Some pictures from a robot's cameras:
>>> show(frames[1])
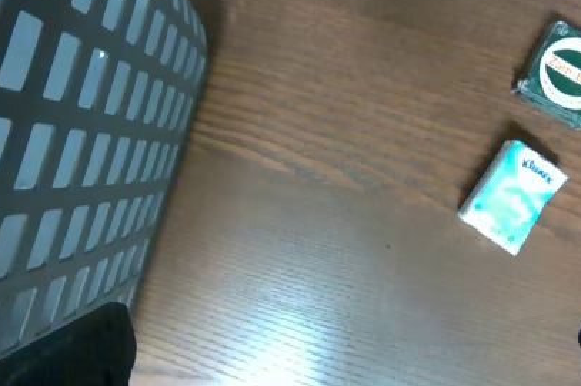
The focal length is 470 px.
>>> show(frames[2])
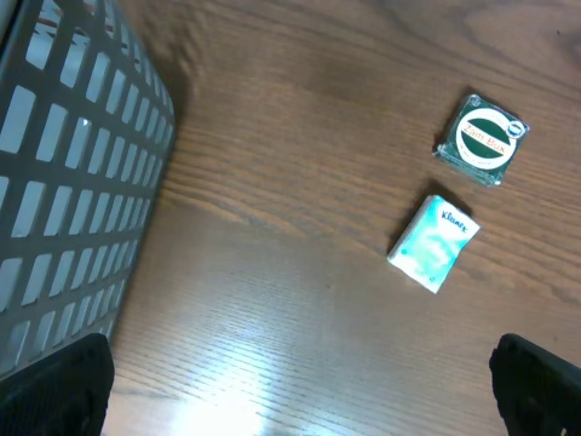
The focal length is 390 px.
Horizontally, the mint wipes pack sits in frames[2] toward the right.
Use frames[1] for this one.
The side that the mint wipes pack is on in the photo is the right.
